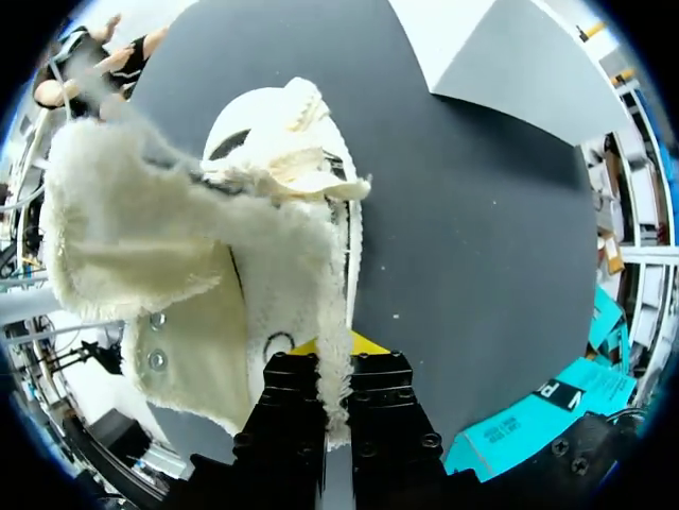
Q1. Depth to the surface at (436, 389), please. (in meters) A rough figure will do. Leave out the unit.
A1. 0.16

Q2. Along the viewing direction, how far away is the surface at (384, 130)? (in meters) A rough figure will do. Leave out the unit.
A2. 0.15

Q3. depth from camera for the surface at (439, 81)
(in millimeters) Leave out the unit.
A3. 139

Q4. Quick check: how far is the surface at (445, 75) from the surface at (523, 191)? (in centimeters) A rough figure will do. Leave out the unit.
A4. 13

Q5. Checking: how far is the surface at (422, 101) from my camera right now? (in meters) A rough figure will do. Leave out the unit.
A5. 0.16

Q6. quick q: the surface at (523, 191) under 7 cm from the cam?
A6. No

